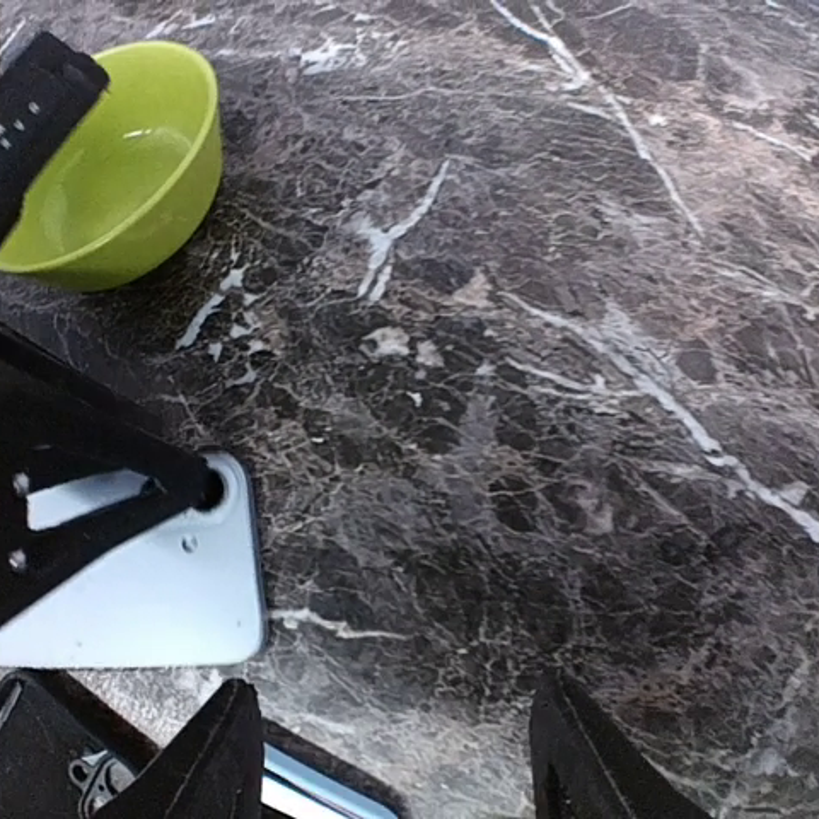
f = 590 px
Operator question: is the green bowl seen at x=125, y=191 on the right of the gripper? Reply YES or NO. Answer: NO.
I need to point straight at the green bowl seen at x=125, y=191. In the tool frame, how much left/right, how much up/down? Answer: The sideways and vertical offset from the gripper's axis to the green bowl seen at x=125, y=191 is 117 millimetres left and 77 millimetres up.
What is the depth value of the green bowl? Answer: From the lens, the green bowl is about 220 millimetres away.
